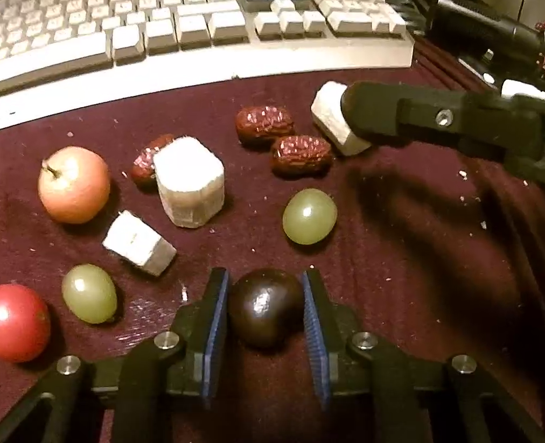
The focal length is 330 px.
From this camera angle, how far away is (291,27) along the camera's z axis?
0.668 ft

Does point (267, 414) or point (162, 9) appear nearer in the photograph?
point (267, 414)

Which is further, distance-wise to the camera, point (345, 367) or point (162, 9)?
point (162, 9)

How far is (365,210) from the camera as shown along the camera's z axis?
154 millimetres

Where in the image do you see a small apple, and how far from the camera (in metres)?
[74,183], 0.116 metres

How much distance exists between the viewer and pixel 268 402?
109mm

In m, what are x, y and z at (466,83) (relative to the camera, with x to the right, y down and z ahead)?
(0.158, -0.107, 0.217)

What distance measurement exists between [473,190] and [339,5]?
17.2 cm

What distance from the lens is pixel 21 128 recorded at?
0.16 meters

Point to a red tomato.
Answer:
(12, 323)

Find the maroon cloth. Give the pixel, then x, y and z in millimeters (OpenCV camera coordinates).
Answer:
(404,285), at (58, 29, 137)

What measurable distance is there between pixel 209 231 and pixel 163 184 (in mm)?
30

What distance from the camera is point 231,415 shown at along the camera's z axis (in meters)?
0.10

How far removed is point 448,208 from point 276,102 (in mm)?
115

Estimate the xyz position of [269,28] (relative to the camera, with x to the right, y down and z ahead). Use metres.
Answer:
(-0.002, -0.131, 0.199)

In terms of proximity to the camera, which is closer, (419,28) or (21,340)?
(21,340)

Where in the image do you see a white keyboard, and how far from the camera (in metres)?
[172,37], 0.183 metres

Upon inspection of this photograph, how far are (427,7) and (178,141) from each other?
1.038 ft

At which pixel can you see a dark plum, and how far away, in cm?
(263, 309), 10.9 cm

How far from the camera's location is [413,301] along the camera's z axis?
13.4 cm

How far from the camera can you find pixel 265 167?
16.0 cm

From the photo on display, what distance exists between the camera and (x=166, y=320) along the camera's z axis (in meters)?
0.12
